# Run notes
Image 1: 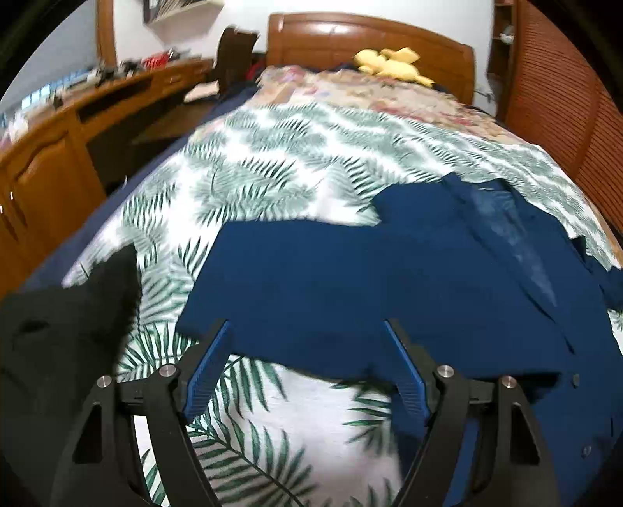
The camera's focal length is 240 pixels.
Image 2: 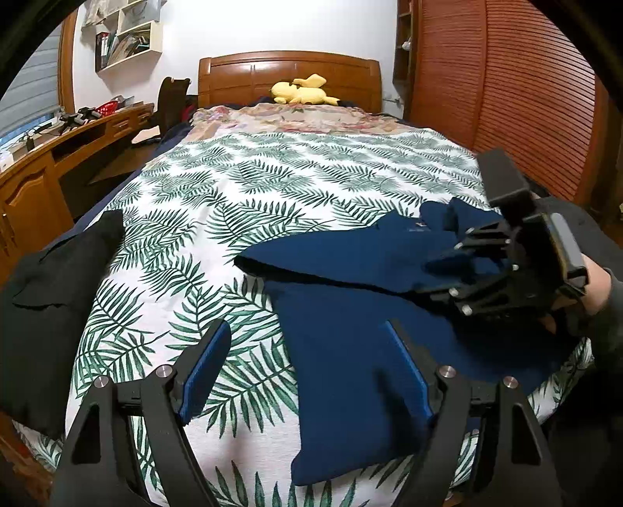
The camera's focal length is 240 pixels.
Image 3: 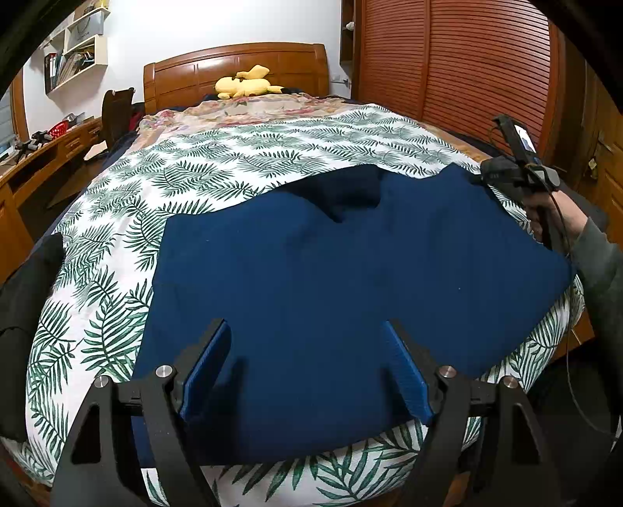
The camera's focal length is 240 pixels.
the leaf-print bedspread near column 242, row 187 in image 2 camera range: 45.2 centimeters.
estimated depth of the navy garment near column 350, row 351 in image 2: 16.3 centimeters.
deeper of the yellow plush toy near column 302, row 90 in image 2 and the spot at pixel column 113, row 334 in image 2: The yellow plush toy near column 302, row 90 in image 2.
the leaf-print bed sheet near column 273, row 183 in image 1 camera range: 29.7 centimeters.
